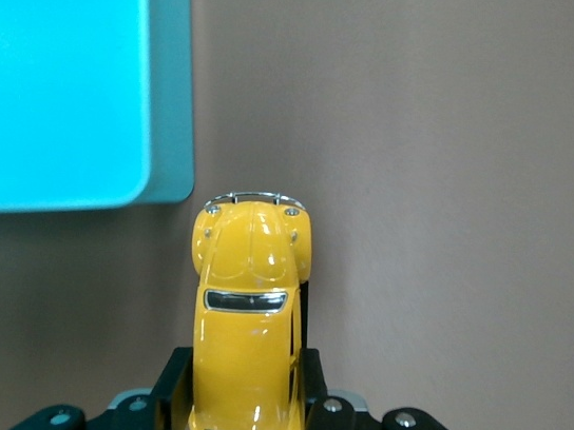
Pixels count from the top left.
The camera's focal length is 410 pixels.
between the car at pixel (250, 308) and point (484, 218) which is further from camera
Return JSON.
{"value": "point (484, 218)"}
